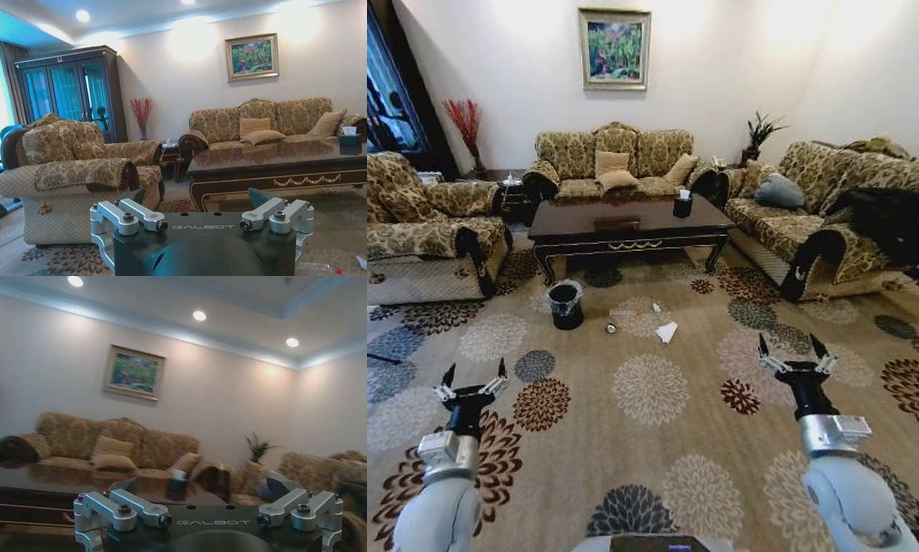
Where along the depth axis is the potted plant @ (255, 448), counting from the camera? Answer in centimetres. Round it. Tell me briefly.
Looks like 394 centimetres.
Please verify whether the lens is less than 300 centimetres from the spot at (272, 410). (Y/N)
N
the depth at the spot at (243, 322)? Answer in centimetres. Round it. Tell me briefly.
It's roughly 355 centimetres from the lens.
